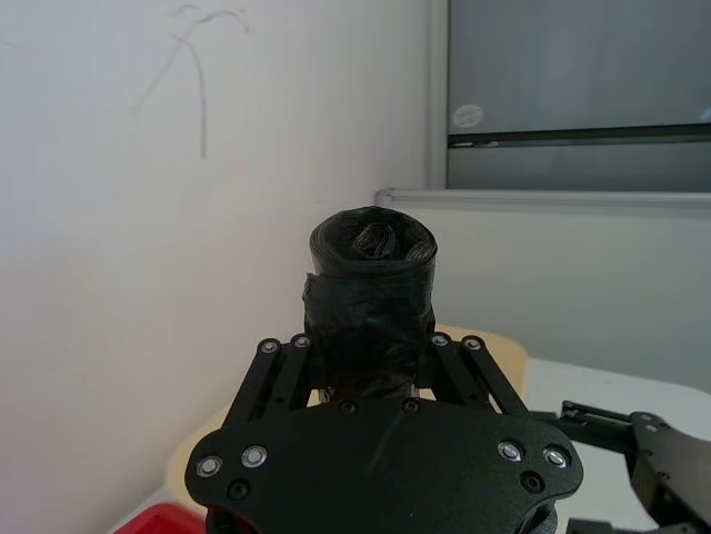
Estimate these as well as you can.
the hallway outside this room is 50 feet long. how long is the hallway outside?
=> the hallway is 50 feet long.
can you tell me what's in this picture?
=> a black robot gripper is holding a roll of black plastic bags upright near a pale wall, with a white table and a window behind it.
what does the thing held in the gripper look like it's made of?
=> thin black plastic
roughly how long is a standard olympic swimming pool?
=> an olympic swimming pool is 50 meters long.
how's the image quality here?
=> it's a bit soft and hazy, but the gripper and what it's holding are clear enough to make out.
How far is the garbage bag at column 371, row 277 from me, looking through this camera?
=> ~5.4 inches
